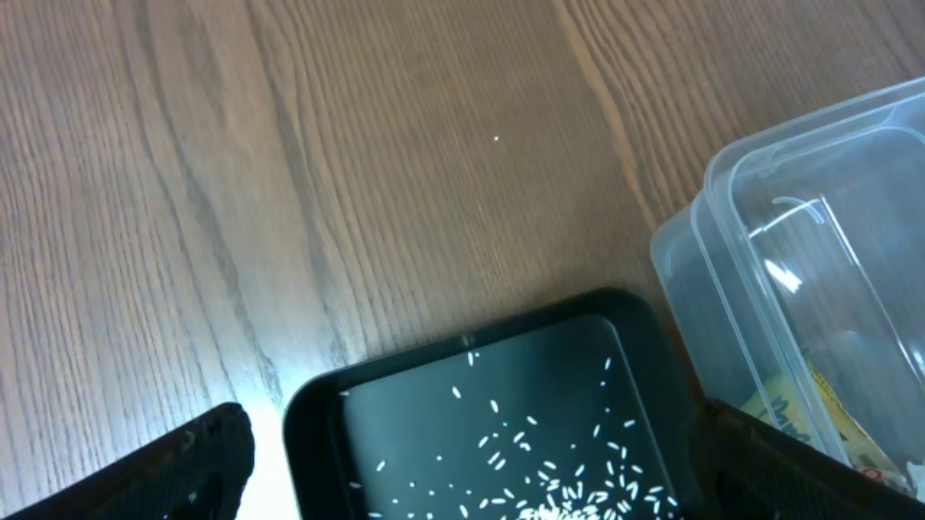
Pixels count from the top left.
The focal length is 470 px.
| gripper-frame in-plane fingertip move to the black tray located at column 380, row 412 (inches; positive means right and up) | [-2, -5] |
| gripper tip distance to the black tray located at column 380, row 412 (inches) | 7 |
